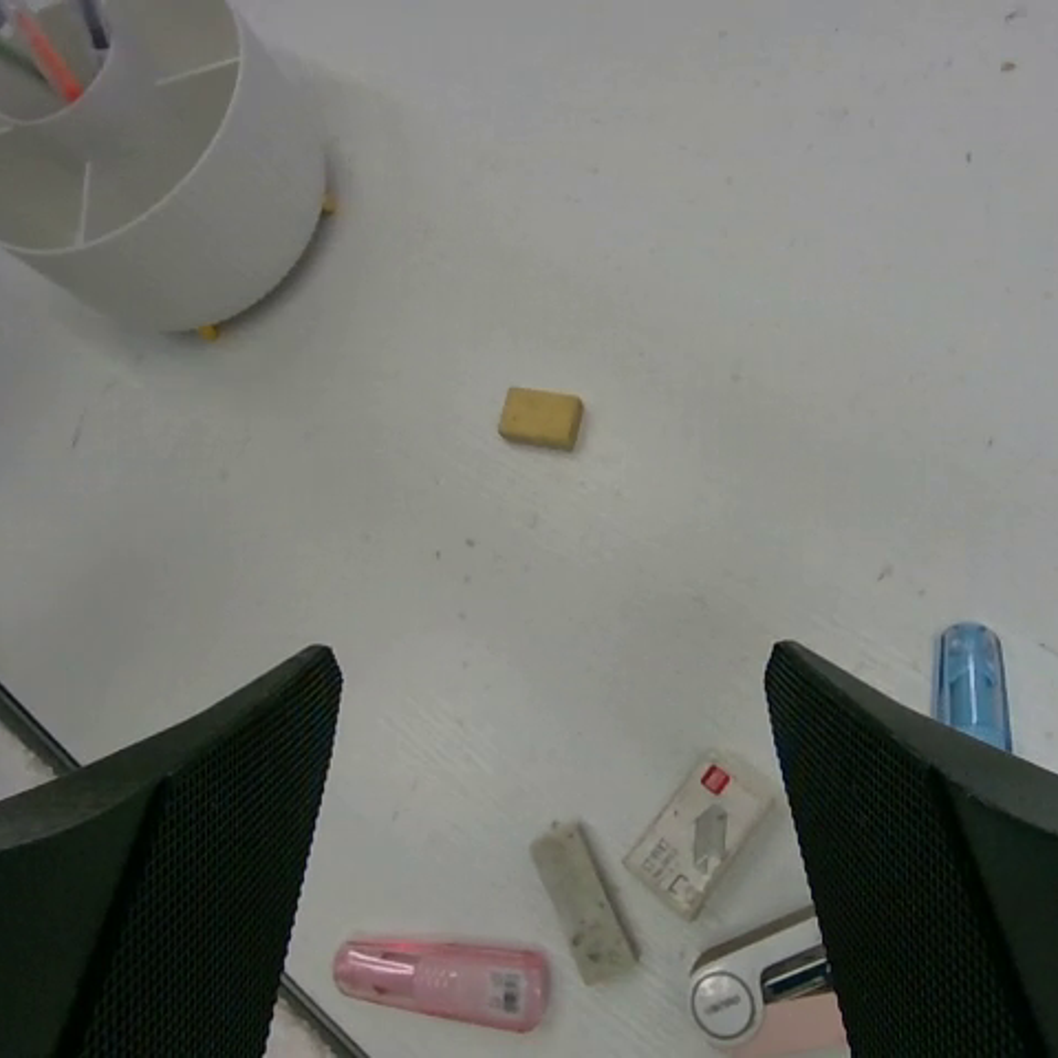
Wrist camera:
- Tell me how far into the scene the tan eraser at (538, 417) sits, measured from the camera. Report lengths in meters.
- 0.372 m.
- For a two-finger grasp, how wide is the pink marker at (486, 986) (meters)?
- 0.025 m.
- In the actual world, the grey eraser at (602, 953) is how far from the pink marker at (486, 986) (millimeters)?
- 46 mm.
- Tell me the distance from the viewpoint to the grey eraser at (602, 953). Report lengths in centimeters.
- 31.3 cm.
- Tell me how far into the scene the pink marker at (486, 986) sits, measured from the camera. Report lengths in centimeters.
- 31.9 cm.
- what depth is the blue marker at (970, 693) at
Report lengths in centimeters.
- 30.2 cm.
